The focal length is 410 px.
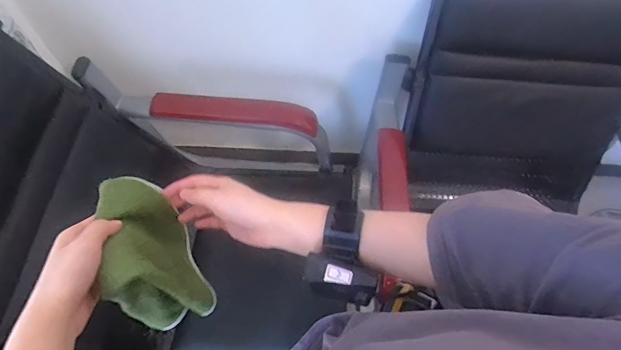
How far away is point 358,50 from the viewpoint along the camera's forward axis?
106.3cm

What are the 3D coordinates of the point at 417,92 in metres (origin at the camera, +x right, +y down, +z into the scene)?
(0.254, -0.195, 0.955)

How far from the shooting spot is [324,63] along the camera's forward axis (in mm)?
1129

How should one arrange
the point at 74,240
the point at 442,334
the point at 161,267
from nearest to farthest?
1. the point at 442,334
2. the point at 74,240
3. the point at 161,267

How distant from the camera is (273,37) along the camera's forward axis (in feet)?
3.67

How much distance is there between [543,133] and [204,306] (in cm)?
90.3

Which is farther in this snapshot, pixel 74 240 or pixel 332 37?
pixel 332 37

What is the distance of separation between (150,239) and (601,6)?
2.903 feet

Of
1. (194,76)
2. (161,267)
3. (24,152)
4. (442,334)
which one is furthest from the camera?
(194,76)

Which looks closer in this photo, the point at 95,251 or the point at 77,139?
the point at 95,251

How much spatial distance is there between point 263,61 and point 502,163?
0.71 metres

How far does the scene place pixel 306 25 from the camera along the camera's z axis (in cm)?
107.2

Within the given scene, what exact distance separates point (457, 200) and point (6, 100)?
75.6cm

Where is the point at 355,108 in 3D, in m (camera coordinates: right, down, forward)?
(0.134, -0.196, 1.185)

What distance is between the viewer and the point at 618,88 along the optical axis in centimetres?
89.1

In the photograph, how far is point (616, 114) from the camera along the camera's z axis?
943 mm

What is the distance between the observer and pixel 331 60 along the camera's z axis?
1.12 metres

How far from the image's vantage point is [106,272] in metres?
0.35

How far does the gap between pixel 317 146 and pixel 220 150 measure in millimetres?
482

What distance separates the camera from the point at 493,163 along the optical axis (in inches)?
41.17

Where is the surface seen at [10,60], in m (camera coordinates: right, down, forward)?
(-0.529, -0.202, 0.719)

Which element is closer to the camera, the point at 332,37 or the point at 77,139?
the point at 77,139

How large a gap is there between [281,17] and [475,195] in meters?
0.85
